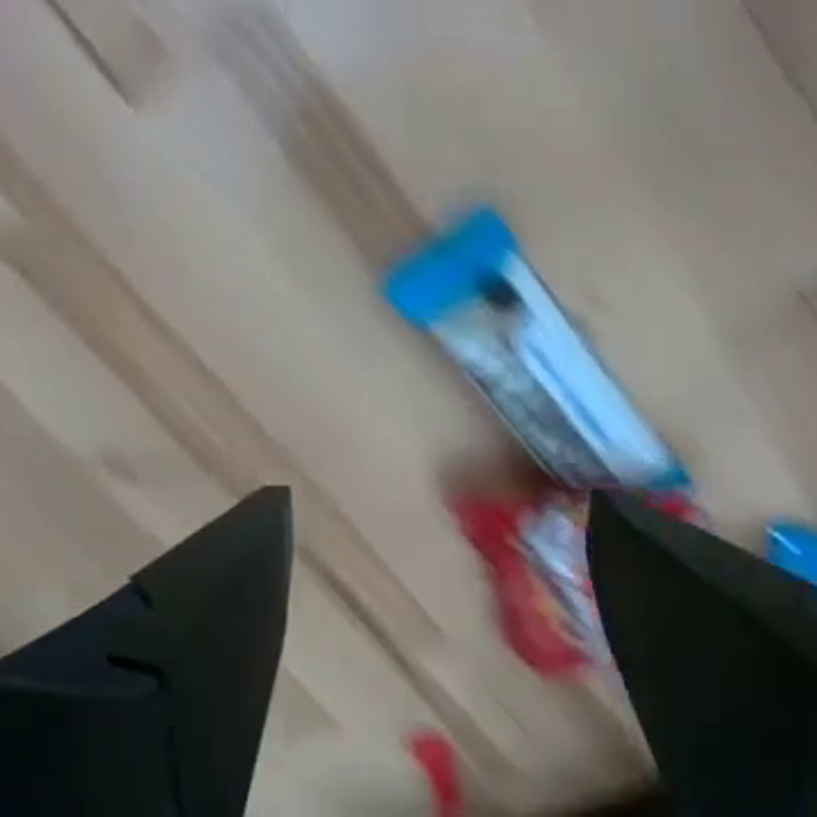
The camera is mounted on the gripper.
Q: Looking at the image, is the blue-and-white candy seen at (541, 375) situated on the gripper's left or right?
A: right
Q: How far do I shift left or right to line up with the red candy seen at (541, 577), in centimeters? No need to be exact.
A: 3 centimeters right
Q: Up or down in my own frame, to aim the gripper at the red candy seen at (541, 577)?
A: down
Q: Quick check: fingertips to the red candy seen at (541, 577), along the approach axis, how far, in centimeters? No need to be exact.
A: 8 centimeters
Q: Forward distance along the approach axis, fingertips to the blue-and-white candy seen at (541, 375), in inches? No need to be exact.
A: 3 inches
